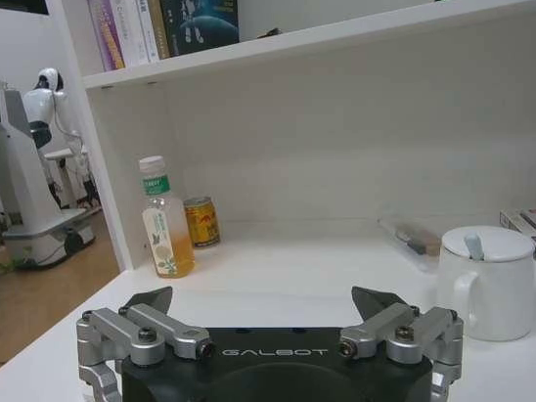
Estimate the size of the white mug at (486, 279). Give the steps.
True size ≈ 12.1 cm
Edge pixels: (483, 340), (489, 226)
Size in pixels = √((489 − 483)² + (340 − 226)²) = 114 px
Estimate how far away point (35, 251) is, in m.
2.717
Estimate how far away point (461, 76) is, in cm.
63.2
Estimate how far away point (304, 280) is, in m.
0.576
